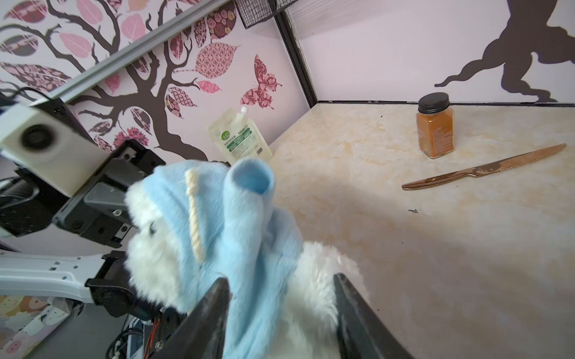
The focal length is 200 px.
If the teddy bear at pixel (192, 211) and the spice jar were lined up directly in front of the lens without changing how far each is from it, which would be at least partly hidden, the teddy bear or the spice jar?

the spice jar

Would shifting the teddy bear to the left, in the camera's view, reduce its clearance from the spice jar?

no

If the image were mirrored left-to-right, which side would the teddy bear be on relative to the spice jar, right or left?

right

